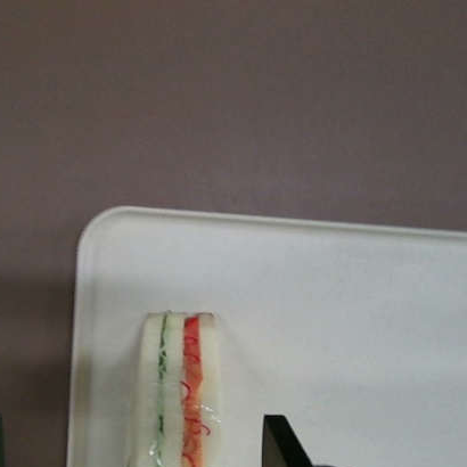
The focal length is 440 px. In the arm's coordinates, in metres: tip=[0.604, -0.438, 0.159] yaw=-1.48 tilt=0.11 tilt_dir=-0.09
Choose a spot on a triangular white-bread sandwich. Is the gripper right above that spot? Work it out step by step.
Triangular white-bread sandwich: at (180, 427)
Spot straight below the gripper: (144, 357)
Offset right in the image: about 0.019 m
Offset up in the image: about -0.030 m
Image right, in the arm's axes = (cos(yaw), sin(yaw)) = (cos(-1.48), sin(-1.48)) = (0.091, -0.996)
Image up, in the arm's axes = (-sin(yaw), cos(yaw)) = (0.996, 0.091)
Move = offset right * image right + offset up * image up = 0.019 * (0.091, -0.996) + (-0.030) * (0.996, 0.091) = (-0.028, -0.022) m
Target = tip + move = (0.604, -0.438) + (-0.028, -0.022) = (0.576, -0.460) m
Length of the move = sqrt((-0.028)^2 + (-0.022)^2) = 0.036 m
Lined up (within 0.02 m)? 0.036 >= 0.02, so no
